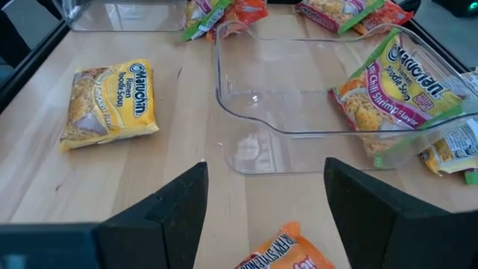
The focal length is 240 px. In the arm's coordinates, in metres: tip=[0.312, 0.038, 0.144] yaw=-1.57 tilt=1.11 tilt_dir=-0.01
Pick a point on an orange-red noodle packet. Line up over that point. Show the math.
Orange-red noodle packet: at (287, 252)
Where the gripper would land: (246, 259)
Error right in the picture ~ 0.033 m
Error up in the picture ~ 0.004 m
Picture right, in the arm's axes = (cos(yaw), sin(yaw)) = (cos(-1.57), sin(-1.57)) = (0.001, -1.000)
Picture up, in the arm's axes = (-sin(yaw), cos(yaw)) = (1.000, 0.001)
Move = error right * picture right + error up * picture up = 0.033 * (0.001, -1.000) + 0.004 * (1.000, 0.001) = (0.004, -0.033) m
New position = tip + move = (0.312, 0.038) + (0.004, -0.033) = (0.316, 0.005) m
Distance to move = sqrt(0.004**2 + (-0.033)**2) = 0.033 m
Already lined up (within 0.02 m)? 0.033 >= 0.02, so no
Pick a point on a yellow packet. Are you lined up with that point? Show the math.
Yellow packet: at (112, 99)
Where the gripper would land: (246, 259)
Error right in the picture ~ -0.162 m
Error up in the picture ~ 0.172 m
Picture right, in the arm's axes = (cos(yaw), sin(yaw)) = (cos(-1.57), sin(-1.57)) = (0.001, -1.000)
Picture up, in the arm's axes = (-sin(yaw), cos(yaw)) = (1.000, 0.001)
Move = error right * picture right + error up * picture up = -0.162 * (0.001, -1.000) + 0.172 * (1.000, 0.001) = (0.172, 0.162) m
New position = tip + move = (0.312, 0.038) + (0.172, 0.162) = (0.484, 0.200) m
Distance to move = sqrt(0.172**2 + 0.162**2) = 0.236 m
Lined up (within 0.02 m)? 0.236 >= 0.02, so no
